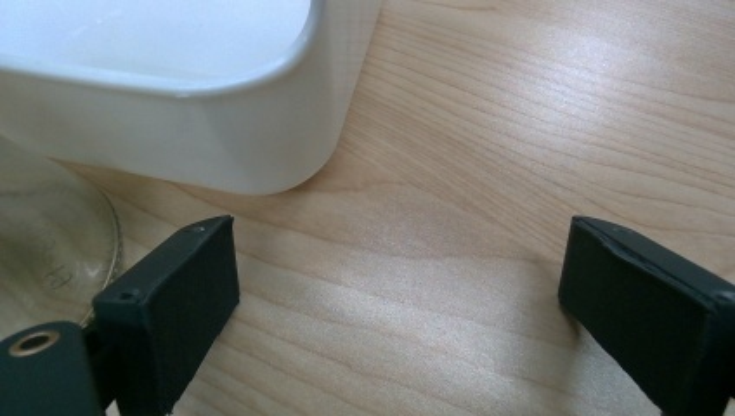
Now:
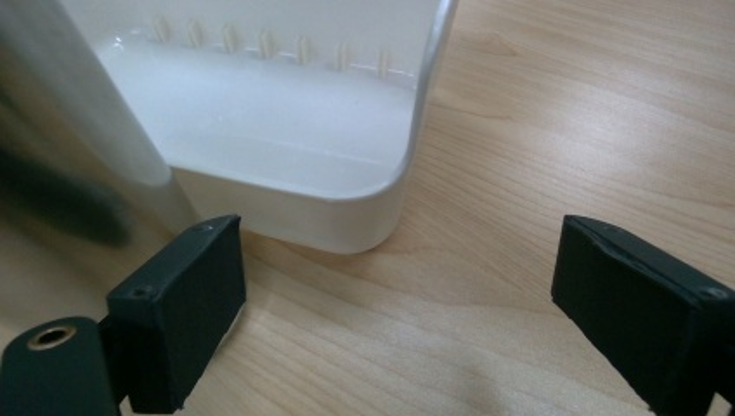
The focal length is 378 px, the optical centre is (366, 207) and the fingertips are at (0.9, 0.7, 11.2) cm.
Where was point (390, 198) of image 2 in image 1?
[305, 97]
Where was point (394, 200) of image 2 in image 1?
[317, 105]
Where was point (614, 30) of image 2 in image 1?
out of view
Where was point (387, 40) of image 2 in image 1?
out of view
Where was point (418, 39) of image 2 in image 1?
out of view
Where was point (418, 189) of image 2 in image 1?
[370, 105]
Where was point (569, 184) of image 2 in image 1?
[572, 89]
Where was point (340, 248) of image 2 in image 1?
[254, 187]
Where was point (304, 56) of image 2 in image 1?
out of view
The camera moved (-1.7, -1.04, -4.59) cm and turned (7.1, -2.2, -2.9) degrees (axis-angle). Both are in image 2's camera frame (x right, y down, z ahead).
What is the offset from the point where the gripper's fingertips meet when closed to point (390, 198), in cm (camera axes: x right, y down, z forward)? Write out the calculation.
Same point in image 1: (305, 97)
Lens distortion: small
Without the rotation = (305, 97) rotated by (-7.1, 2.2, 2.9) degrees = (326, 144)
Parallax in x = 326 - 390 = -64 px
Pixels from centre = 326 - 366 = -40 px
Depth = (focal length · move right - pixels from centre · move ahead) / parallax = (378 · (-1.7) - (-40) · (-4.59)) / (-64) = (-642.6 - 183.6) / (-64) = -826.2 / (-64) = 12.9 cm
Right of the camera = (x - centre x) · depth / focal length = (390 - 366) · 12.9 / 378 = 0.8 cm
Down from the camera = (y - centre y) · depth / focal length = (198 - 207) · 12.9 / 378 = -0.3 cm
Offset = (right, down, depth) - fingertips = (0.8, -0.3, 12.9) - (0.9, 0.7, 11.2) = (-0.1, -1.0, 1.7) cm
Between the fingers? no
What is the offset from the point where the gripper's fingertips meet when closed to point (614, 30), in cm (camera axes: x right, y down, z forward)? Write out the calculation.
Same point in image 1: out of view, so can't triangulate
Estimated depth ≈ 25.9 cm
Right of the camera ≈ 17.2 cm
Down from the camera ≈ -12.3 cm
Offset = (right, down, depth) - fingertips = (17.2, -12.3, 25.9) - (0.9, 0.7, 11.2) = (16.3, -13.0, 14.7) cm
Between the fingers? no
